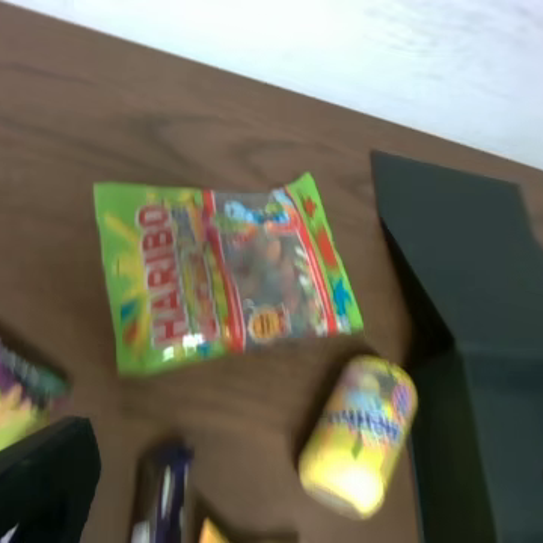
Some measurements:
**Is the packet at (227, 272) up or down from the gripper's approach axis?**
Move the gripper down.

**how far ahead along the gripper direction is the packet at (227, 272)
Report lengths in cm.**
25.6 centimeters more.

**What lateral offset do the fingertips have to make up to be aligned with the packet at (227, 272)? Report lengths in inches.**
Looks like 2.7 inches left.

